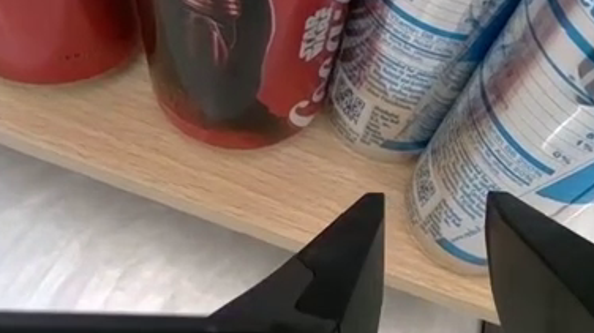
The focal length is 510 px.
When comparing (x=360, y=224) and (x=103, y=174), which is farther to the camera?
(x=103, y=174)

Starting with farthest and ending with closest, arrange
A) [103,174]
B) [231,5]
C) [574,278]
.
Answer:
[103,174] > [231,5] > [574,278]

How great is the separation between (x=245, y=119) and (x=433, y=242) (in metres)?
0.078

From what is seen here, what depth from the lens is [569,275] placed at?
0.065m

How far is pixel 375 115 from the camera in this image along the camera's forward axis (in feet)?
0.574

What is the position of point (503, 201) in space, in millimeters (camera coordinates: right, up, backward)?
(40, -7, -94)

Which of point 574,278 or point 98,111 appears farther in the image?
point 98,111

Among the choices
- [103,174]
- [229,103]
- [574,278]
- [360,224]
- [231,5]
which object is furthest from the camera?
[103,174]

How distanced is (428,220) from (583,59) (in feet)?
0.291

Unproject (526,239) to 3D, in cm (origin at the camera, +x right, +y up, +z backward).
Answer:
(3.6, -1.1, -7.7)

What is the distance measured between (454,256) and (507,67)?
79 millimetres

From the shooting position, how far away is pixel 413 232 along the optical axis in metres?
0.188

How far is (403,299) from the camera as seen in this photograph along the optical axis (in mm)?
224

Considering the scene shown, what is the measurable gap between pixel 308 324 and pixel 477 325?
0.189 m

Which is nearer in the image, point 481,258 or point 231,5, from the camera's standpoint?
point 231,5

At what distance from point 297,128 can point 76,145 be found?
0.078 m

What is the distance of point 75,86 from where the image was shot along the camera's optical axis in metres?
0.201

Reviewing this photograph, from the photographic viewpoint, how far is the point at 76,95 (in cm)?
20.0

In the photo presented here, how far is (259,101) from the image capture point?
159 mm

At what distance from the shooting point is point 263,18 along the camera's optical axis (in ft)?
0.422

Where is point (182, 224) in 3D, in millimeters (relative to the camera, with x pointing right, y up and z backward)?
(-47, -24, -229)

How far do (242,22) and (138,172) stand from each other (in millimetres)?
81

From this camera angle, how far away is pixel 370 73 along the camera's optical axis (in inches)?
6.39
